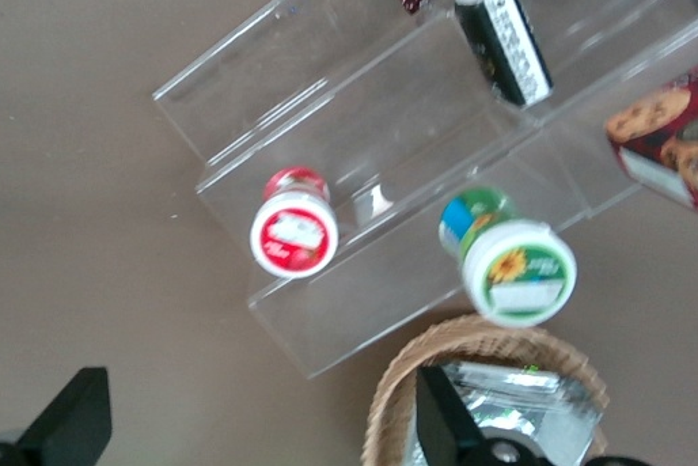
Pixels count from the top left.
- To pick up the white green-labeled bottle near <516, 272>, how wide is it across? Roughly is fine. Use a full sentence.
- The width across the white green-labeled bottle near <516, 272> works out to 5 cm.
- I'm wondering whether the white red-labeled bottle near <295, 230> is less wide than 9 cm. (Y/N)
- Y.
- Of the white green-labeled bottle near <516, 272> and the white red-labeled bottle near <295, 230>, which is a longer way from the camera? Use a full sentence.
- Of the white green-labeled bottle near <516, 272> and the white red-labeled bottle near <295, 230>, the one sitting further away is the white red-labeled bottle.
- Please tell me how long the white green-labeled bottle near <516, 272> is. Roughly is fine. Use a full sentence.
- Measured end to end, the white green-labeled bottle near <516, 272> is approximately 9 cm.
